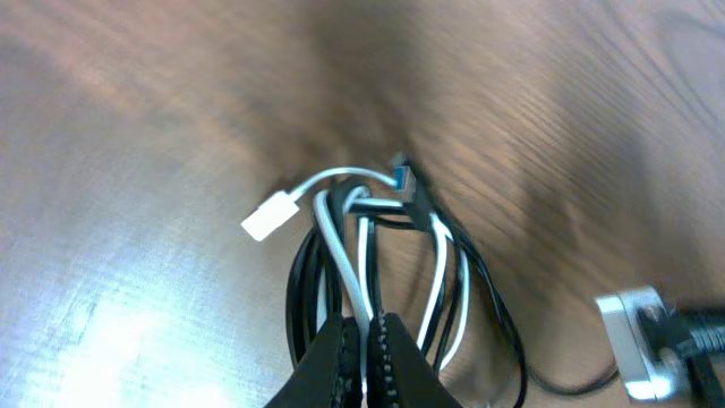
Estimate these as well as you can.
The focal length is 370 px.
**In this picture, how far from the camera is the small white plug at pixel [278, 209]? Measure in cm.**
It's about 19.6 cm away.

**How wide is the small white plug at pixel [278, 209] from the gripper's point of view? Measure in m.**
Maybe 0.015 m.

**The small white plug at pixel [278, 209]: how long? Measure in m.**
0.028 m or so.

